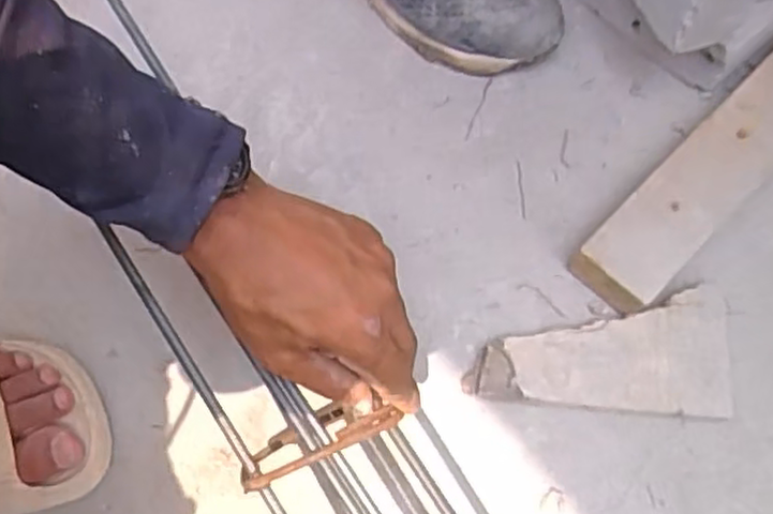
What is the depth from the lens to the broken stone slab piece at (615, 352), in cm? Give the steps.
Opposite edges: (465, 380), (731, 380)
Real size across the line of sight ~ 18.0 cm
Size in the image = 731 - 465 = 266 px
Focal length ~ 760 px
Depth = focal length * real size / size in the image = 760 * 18.0 / 266 = 51.4 cm
